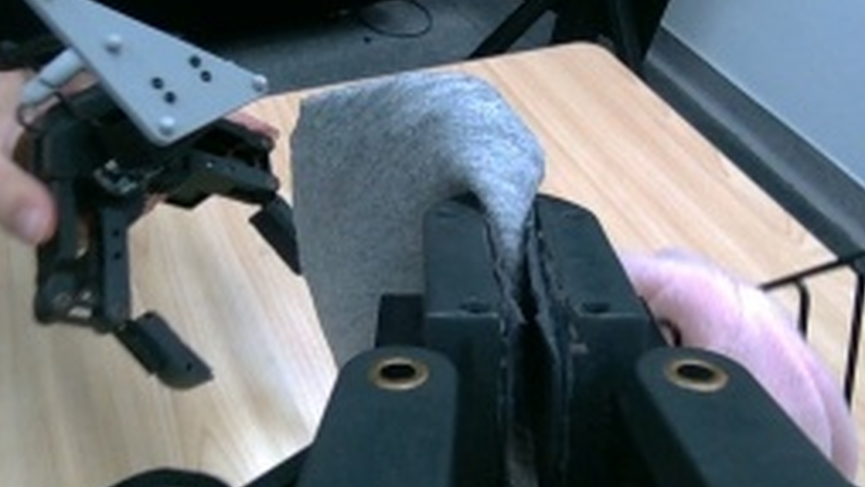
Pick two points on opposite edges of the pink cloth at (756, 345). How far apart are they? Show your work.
Physical size ≈ 9.0 cm
Opposite edges: (644, 256), (852, 421)
Apparent size = √((852 - 644)² + (421 - 256)²) = 265 px
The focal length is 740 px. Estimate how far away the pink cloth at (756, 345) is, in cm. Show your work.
Distance = focal length · physical size / apparent size = 740 · 9.0 / 265 = 25.1 cm
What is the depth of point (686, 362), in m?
0.073
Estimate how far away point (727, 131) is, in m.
1.750
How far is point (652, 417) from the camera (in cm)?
6.7
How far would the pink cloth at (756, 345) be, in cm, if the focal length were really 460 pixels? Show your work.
Distance = focal length · physical size / apparent size = 460 · 9.0 / 265 = 15.6 cm
